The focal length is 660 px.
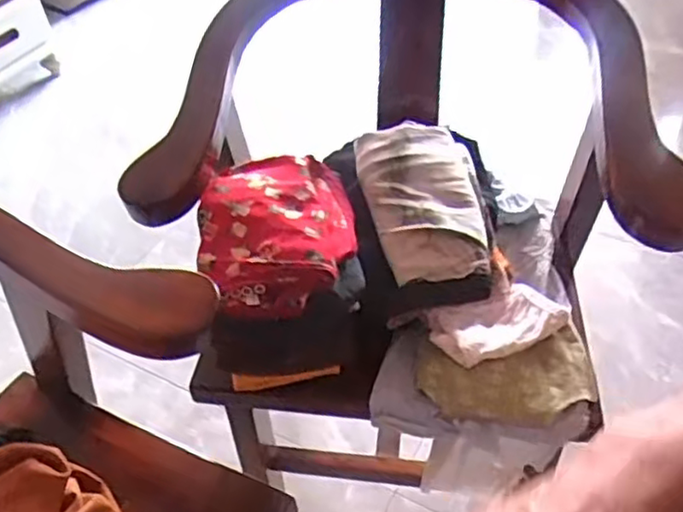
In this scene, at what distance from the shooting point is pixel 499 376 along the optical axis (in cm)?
74.8

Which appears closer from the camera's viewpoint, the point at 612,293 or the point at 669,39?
the point at 612,293

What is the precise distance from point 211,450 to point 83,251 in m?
0.773

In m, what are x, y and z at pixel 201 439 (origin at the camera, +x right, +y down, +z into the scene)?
(-0.268, 0.349, 1.242)

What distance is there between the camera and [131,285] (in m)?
0.591

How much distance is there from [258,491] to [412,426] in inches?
7.36

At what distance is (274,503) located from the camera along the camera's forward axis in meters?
0.701

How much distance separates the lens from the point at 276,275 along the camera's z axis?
681mm

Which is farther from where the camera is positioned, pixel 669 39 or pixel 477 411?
pixel 669 39

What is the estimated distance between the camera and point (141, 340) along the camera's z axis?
596mm

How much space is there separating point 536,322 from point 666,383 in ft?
2.192

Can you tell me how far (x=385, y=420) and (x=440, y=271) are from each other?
0.182 m

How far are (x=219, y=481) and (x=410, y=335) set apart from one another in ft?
0.900

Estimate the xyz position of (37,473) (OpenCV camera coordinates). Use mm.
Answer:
(-305, 219, 645)

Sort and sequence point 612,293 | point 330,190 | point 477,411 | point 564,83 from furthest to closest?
point 612,293, point 564,83, point 330,190, point 477,411

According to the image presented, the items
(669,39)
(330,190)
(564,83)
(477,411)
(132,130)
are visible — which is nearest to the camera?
(477,411)

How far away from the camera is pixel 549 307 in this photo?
2.661 feet

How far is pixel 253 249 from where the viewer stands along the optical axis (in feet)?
2.365

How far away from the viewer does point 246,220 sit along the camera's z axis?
748mm

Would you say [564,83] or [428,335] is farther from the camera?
[564,83]

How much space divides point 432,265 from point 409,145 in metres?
0.176

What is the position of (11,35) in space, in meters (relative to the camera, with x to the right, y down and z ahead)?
(-1.054, -0.706, 2.042)

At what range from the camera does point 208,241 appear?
2.402 ft
